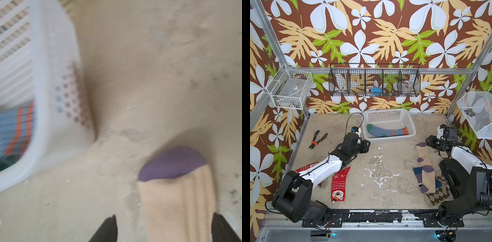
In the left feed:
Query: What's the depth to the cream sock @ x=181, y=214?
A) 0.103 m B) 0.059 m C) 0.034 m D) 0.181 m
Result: D)
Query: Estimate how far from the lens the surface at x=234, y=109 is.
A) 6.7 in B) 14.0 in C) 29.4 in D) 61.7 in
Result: A)
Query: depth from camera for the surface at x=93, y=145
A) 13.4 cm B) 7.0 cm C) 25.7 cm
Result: C)
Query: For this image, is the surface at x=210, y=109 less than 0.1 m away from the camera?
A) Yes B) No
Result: B)
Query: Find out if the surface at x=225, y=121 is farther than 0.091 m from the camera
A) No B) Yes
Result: B)
